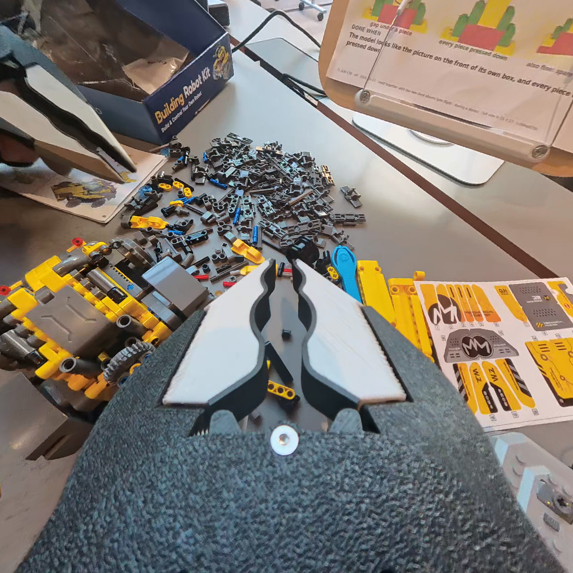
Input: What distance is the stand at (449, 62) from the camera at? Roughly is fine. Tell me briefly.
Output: 25 centimetres.
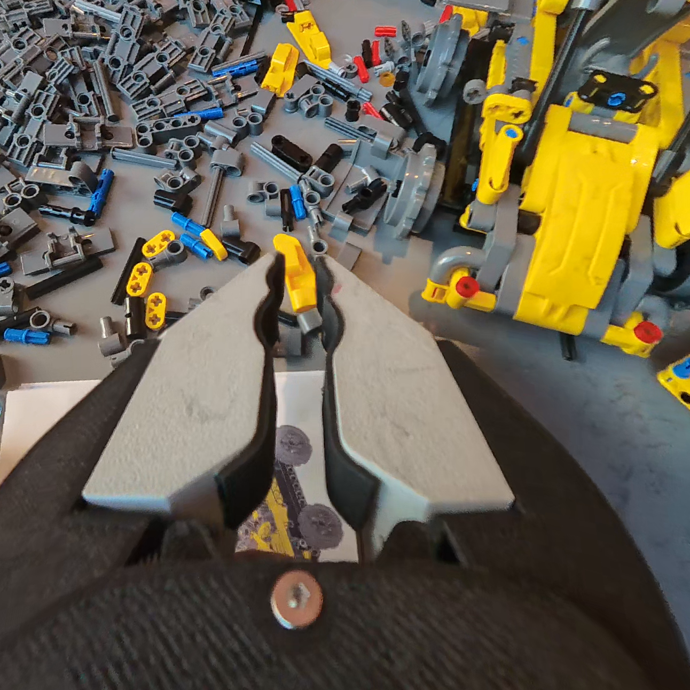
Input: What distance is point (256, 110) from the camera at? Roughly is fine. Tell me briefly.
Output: 20 centimetres.
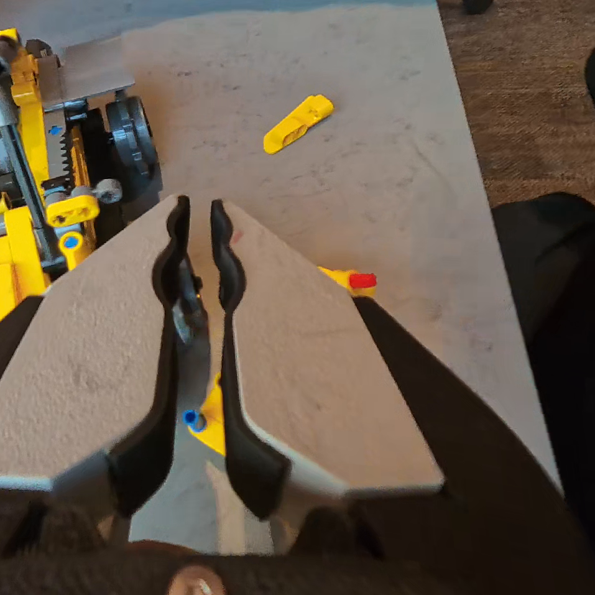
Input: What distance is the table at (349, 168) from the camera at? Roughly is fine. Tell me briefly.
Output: 23 centimetres.
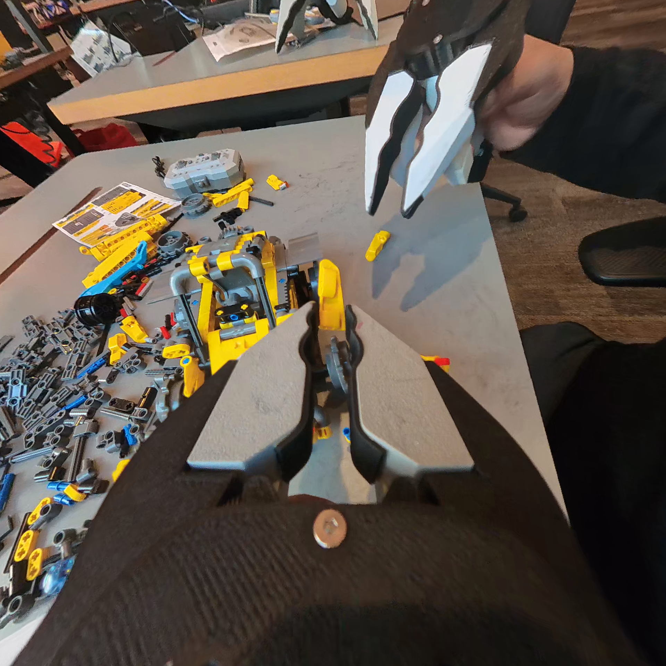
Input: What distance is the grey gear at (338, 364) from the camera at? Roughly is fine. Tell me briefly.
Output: 17 centimetres.
